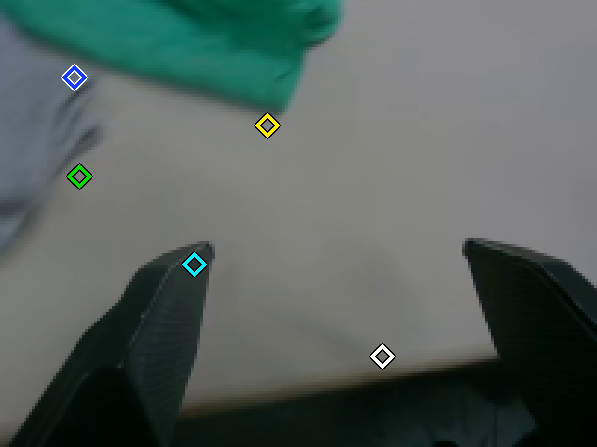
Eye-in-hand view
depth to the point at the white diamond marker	11.6 cm
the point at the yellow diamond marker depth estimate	17.5 cm
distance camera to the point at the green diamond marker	14.1 cm
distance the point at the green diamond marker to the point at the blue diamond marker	6.5 cm
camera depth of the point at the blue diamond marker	17.4 cm
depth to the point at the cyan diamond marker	8.5 cm
